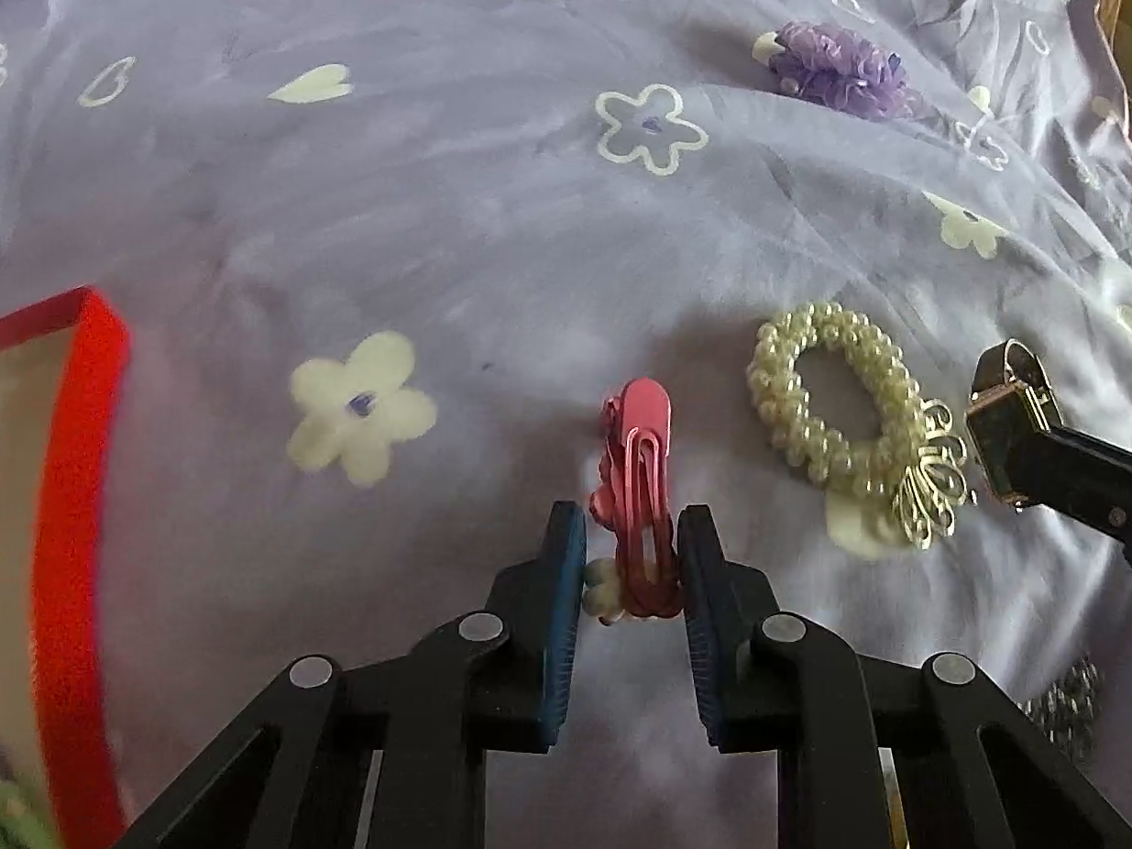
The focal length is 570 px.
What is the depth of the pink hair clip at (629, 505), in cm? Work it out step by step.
Real size ≈ 5.2 cm
Endpoints: (623, 387), (636, 617)
Apparent size = sqrt((636 - 623)^2 + (617 - 387)^2) = 230 px
Depth = focal length * real size / apparent size = 570 * 5.2 / 230 = 12.9 cm
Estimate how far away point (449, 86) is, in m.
0.201
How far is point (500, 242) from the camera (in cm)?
17.0
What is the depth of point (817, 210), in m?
0.202
